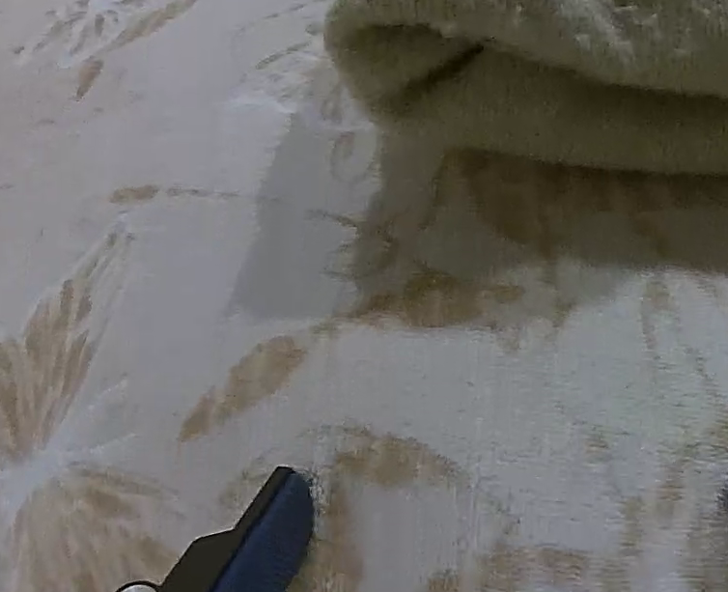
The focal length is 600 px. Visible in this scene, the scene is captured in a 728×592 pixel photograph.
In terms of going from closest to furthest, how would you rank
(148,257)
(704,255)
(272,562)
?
1. (272,562)
2. (704,255)
3. (148,257)

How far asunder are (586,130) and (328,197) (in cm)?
7.0

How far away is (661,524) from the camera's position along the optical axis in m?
0.097

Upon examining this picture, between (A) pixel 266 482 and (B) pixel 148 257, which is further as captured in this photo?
(B) pixel 148 257

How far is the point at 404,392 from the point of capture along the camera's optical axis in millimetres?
126

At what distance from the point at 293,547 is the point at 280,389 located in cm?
3.8

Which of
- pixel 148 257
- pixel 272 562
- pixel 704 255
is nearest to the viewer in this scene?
pixel 272 562

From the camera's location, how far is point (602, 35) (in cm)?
11.5

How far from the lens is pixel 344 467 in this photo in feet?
0.397

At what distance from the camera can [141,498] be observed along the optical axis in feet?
0.425

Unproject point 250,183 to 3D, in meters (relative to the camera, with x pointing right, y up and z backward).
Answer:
(-0.035, 0.033, -0.174)

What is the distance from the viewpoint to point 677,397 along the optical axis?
4.26 inches

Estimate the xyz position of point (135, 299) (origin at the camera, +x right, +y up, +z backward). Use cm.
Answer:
(-6.6, -0.1, -16.2)

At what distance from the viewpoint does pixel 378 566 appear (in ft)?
0.356

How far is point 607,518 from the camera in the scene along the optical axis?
0.101m

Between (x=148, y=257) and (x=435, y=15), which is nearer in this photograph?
(x=435, y=15)

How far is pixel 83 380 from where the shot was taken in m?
0.153

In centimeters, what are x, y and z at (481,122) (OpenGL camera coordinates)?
(2.7, 4.3, -14.0)

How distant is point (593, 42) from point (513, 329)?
0.066m

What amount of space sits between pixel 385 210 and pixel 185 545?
0.313 ft

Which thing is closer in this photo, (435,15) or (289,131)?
(435,15)

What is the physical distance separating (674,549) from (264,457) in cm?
8.7

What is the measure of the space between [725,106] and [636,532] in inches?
3.97
